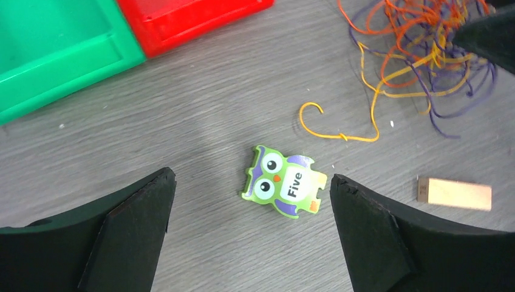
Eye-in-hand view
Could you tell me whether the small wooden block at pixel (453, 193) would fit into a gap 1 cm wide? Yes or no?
no

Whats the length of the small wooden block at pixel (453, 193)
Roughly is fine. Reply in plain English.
It comes to about 8 cm.

